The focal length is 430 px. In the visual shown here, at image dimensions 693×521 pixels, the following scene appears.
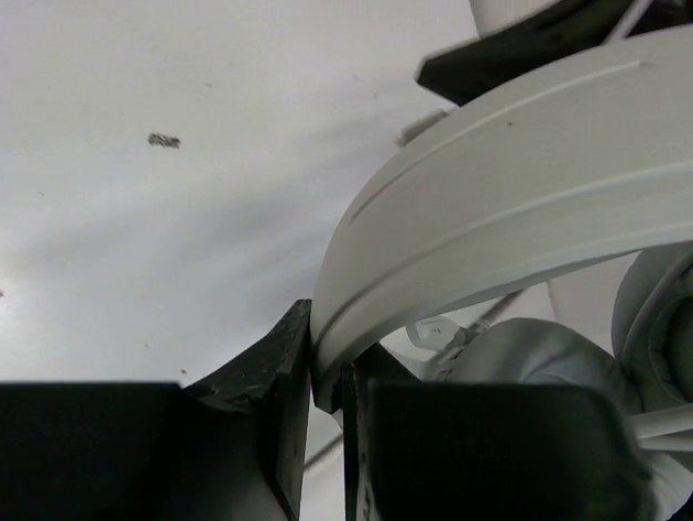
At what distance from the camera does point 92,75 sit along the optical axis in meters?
0.381

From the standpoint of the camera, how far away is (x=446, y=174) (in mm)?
84

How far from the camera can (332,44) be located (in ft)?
1.753

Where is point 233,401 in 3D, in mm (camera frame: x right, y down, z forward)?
(-17, 22, 66)

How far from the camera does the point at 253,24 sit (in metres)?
0.473

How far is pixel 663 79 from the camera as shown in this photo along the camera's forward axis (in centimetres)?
7.2

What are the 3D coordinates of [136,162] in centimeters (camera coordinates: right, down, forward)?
(-19.5, -9.1, 40.1)

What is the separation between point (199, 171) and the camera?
1.426 feet

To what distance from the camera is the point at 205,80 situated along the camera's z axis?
1.444 feet

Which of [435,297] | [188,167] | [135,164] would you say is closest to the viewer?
[435,297]

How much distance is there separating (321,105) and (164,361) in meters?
0.338

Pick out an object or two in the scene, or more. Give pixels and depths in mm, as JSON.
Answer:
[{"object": "headband", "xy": [512, 219], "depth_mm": 71}]

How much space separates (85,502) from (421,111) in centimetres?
65.2

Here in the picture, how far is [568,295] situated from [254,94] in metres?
0.645

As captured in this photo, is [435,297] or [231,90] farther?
[231,90]

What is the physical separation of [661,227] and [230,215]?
1.399 feet

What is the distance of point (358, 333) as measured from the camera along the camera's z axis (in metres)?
0.091

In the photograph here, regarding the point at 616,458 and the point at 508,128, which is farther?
the point at 508,128
